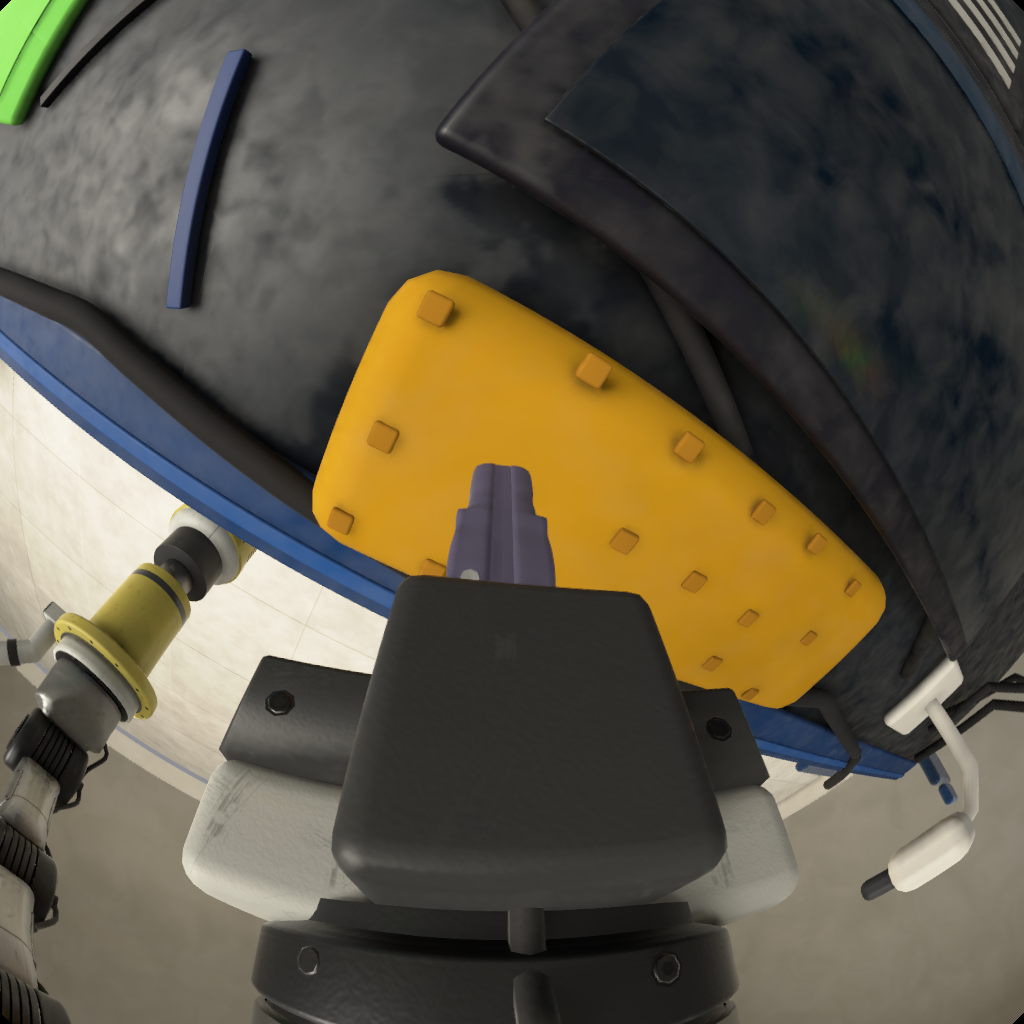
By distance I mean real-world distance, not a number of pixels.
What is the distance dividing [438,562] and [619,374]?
0.162 m

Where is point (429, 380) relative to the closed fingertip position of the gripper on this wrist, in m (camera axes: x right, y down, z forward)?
(-0.039, -0.059, 0.051)

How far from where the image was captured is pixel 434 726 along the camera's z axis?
1.27 inches

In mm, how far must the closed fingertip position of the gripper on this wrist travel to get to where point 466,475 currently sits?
81

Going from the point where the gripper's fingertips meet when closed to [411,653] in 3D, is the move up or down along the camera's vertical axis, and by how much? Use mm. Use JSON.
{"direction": "down", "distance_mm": 24}

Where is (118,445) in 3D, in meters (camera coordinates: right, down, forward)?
(-0.375, -0.063, 0.287)

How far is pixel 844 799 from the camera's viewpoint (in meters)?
2.164

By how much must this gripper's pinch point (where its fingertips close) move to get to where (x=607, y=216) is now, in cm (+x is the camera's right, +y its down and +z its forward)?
(5.7, -15.2, 2.8)

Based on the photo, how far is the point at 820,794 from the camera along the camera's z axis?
2381 mm

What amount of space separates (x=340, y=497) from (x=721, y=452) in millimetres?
244

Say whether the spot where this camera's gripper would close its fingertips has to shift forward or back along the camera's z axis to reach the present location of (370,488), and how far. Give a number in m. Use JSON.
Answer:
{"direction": "forward", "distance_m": 0.081}

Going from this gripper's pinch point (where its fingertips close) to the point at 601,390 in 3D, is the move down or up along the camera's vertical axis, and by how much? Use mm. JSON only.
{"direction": "up", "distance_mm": 56}

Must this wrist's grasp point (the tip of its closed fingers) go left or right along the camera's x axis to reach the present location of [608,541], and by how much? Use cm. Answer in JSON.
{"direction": "right", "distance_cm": 6.6}

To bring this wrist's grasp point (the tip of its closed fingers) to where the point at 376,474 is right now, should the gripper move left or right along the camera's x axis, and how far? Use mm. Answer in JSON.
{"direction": "left", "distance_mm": 75}

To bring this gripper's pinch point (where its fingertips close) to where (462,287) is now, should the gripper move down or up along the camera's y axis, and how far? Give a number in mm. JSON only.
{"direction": "up", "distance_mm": 109}

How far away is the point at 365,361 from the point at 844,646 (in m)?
0.497

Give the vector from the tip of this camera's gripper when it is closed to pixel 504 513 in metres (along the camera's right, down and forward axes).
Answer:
(0.002, 0.011, -0.037)

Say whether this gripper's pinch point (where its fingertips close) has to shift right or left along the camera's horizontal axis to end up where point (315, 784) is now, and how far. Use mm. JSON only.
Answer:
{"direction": "left", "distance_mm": 20}

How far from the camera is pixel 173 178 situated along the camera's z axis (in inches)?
7.57

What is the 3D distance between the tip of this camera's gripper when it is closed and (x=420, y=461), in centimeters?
8.9
